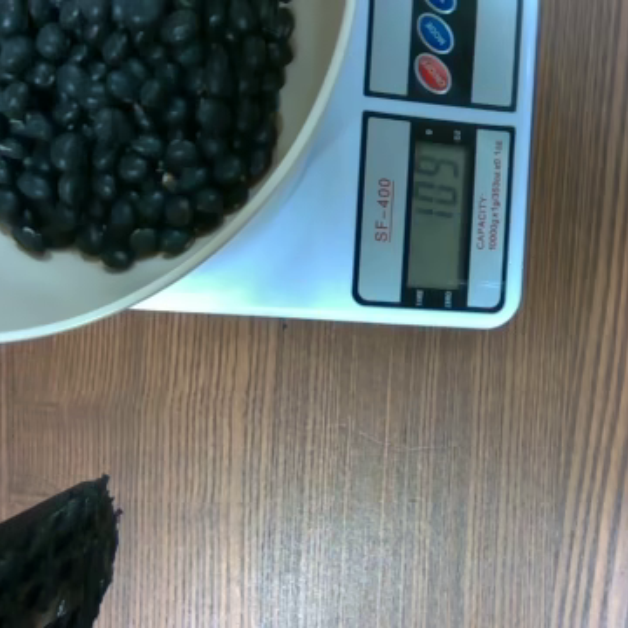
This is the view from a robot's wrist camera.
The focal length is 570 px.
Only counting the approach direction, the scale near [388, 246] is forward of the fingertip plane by 12.0 centimeters.
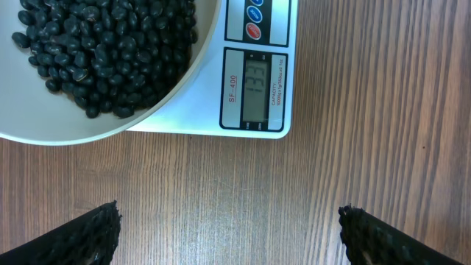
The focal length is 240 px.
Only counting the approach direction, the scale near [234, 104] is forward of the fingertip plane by 12.0 centimeters.
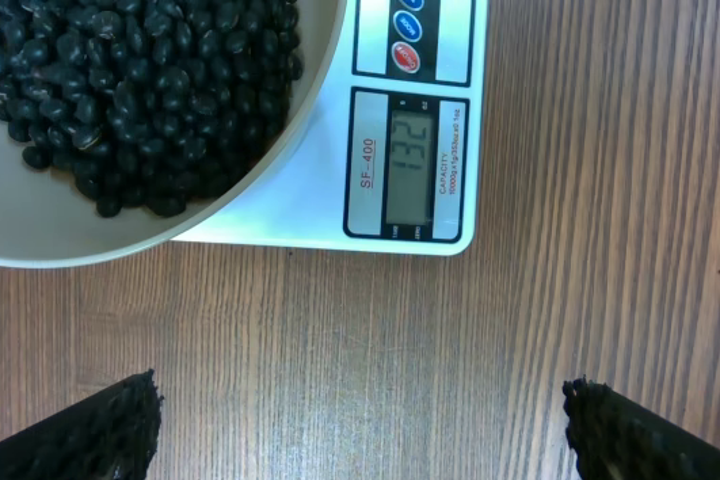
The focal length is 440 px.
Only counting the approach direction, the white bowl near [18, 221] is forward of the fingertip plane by 6.2 centimeters.
